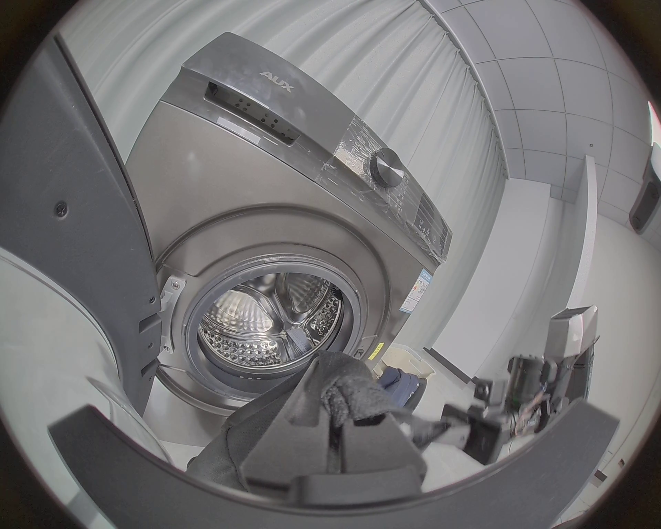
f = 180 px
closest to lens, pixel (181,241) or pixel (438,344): Pixel (181,241).
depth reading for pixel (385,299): 36.0 centimeters.
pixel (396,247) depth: 31.0 centimeters.
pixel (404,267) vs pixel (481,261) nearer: Pixel (404,267).
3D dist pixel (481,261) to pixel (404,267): 239.0 centimeters.
